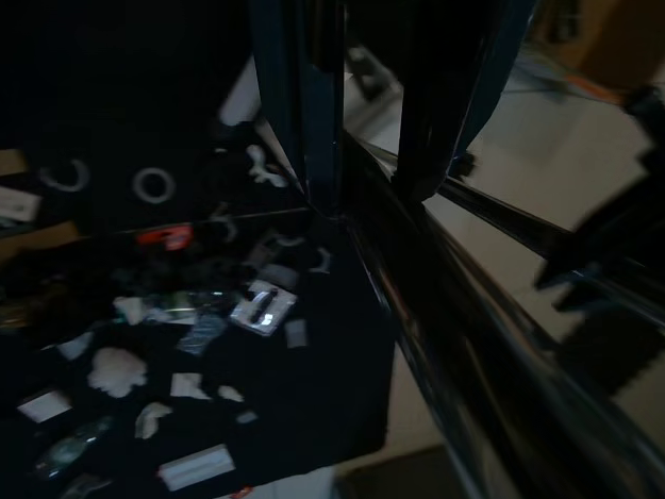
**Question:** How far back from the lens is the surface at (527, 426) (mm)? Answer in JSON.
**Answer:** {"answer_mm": 64}

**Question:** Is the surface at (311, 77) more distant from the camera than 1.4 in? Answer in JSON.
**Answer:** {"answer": true}

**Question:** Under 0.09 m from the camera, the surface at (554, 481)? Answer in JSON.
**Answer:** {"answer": true}

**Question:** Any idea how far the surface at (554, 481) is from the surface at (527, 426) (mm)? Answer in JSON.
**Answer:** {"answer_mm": 8}

